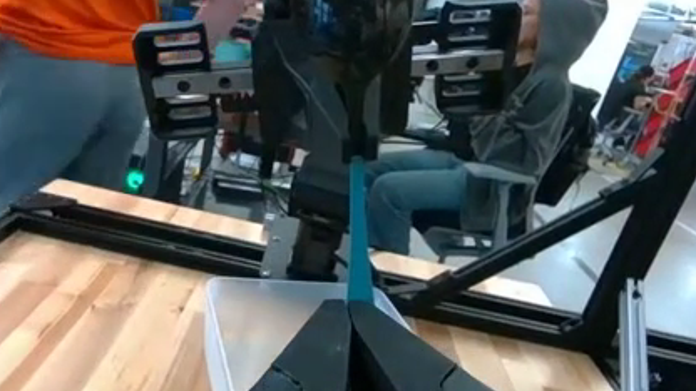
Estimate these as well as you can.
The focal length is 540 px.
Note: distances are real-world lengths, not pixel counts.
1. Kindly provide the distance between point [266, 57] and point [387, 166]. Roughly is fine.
160 centimetres.
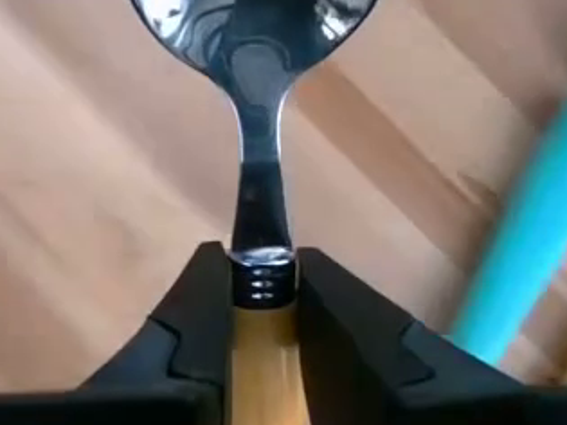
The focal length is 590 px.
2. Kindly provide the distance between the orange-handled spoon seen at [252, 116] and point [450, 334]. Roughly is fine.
11 centimetres.
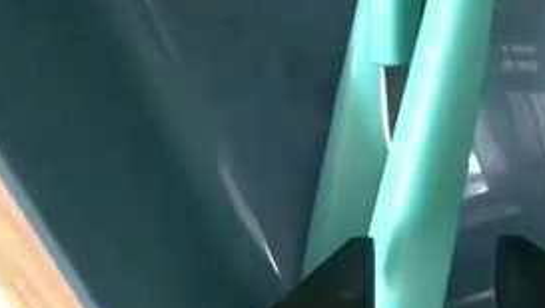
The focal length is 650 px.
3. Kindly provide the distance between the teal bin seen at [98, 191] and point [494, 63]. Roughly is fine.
8 centimetres.
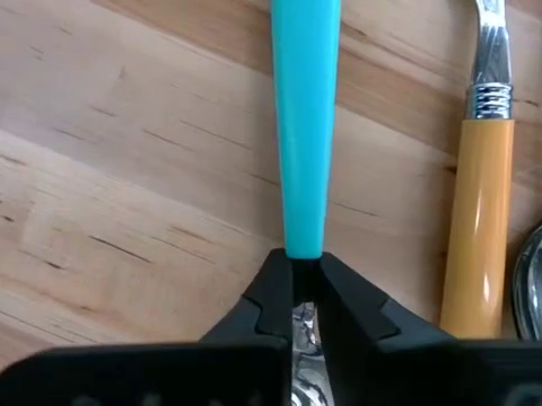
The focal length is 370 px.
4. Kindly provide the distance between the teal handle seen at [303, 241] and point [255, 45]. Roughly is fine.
5 centimetres.
